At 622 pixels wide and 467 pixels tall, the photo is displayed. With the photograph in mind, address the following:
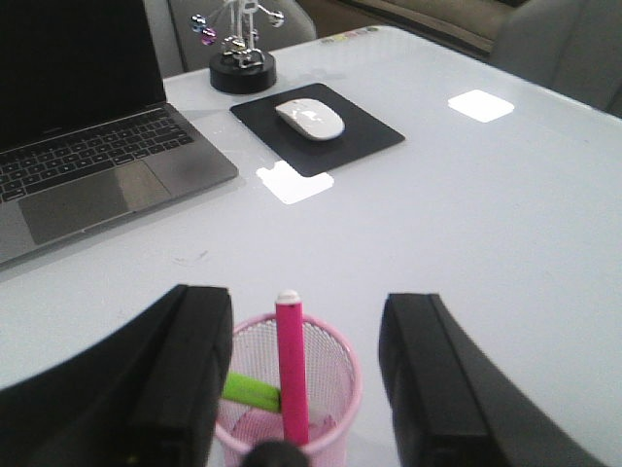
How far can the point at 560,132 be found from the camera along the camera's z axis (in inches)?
25.68

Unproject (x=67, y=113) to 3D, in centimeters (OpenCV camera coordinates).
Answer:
(-30.9, -12.5, 60.9)

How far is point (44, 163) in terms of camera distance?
0.56 m

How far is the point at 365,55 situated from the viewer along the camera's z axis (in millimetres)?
841

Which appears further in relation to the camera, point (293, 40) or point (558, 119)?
point (293, 40)

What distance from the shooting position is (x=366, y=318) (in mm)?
412

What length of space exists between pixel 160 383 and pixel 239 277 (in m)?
0.36

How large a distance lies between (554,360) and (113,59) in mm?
592

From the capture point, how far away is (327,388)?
0.30 metres

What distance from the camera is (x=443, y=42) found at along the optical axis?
1.31m

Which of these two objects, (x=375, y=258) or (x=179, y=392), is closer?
(x=179, y=392)

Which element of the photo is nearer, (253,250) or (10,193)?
(253,250)

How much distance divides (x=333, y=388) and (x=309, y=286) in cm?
15.4

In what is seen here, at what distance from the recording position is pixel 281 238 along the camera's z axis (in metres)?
0.48

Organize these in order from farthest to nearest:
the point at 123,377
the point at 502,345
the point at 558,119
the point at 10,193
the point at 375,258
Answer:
the point at 558,119 → the point at 10,193 → the point at 375,258 → the point at 502,345 → the point at 123,377

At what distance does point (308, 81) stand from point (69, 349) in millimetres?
529

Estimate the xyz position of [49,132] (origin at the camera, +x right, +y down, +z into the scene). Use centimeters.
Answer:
(-33.0, -9.9, 60.4)

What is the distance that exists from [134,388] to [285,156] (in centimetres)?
52.4

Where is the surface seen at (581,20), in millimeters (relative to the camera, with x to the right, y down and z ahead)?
(483, -341, 858)

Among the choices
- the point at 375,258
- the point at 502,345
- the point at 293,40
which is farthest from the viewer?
the point at 293,40

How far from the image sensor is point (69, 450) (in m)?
0.06

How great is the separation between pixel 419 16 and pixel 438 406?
55.93 inches

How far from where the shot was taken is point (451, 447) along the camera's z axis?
7.3 centimetres
